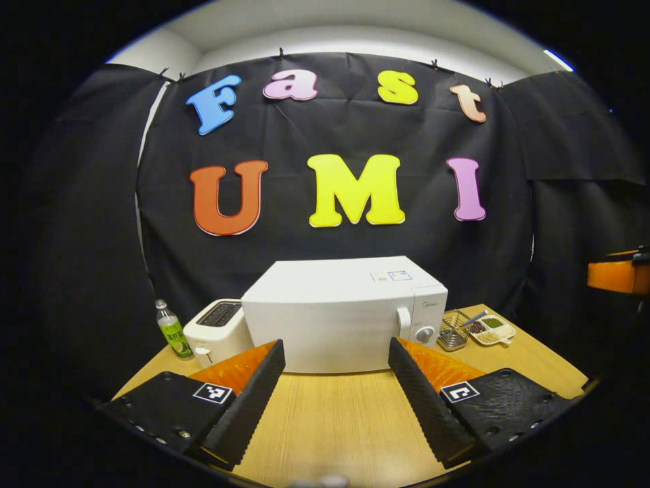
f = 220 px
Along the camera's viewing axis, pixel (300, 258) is 75.1 centimeters out.
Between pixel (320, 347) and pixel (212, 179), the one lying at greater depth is pixel (212, 179).
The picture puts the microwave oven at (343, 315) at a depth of 36.2 centimeters.
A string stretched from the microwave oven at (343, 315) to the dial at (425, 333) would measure 18.7 centimeters.
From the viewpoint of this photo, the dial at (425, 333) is 37.7 centimeters away.
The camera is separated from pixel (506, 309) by 72.8 centimeters.
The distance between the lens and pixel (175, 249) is 67.9 centimeters.
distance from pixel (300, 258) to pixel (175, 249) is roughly 49.0 centimeters
